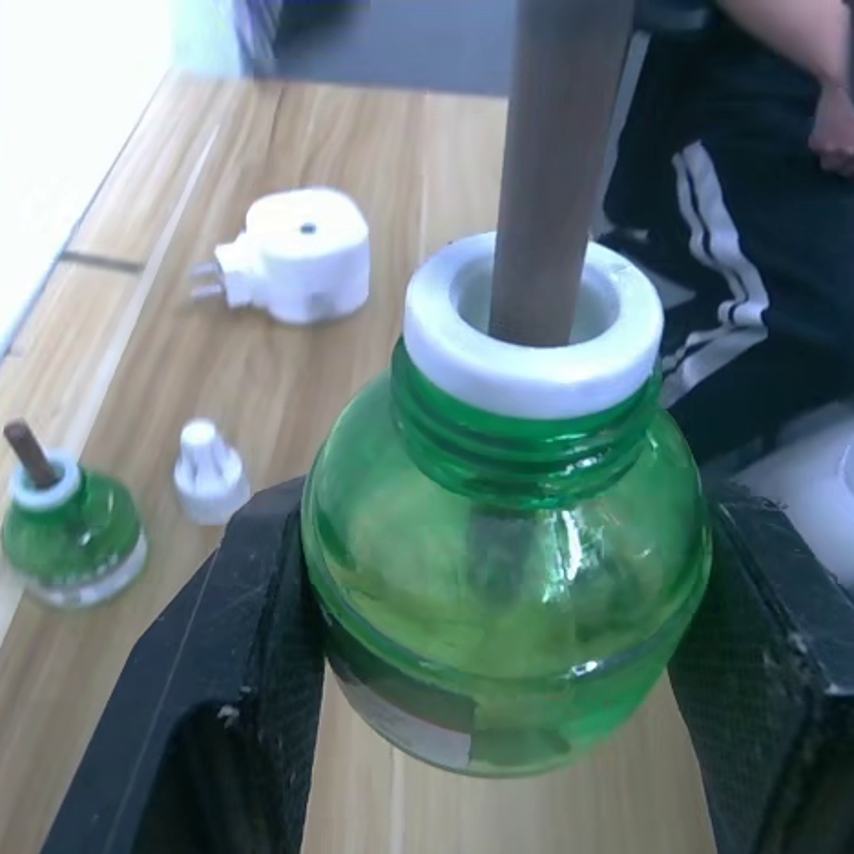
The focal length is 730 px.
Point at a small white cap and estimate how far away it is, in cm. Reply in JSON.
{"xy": [210, 471], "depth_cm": 25.6}
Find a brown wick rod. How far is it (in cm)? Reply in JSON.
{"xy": [562, 146], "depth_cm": 5.5}
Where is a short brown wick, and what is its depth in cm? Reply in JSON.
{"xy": [28, 453], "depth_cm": 20.7}
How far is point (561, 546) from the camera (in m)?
0.066
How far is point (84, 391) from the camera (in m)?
0.314
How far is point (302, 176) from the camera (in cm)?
44.4
